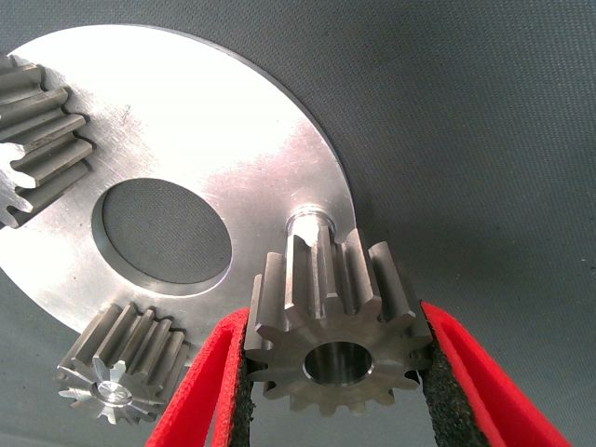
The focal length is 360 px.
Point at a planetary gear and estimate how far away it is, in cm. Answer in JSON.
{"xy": [338, 335], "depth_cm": 7.5}
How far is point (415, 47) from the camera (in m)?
0.096
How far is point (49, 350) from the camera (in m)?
0.172
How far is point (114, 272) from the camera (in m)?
0.133
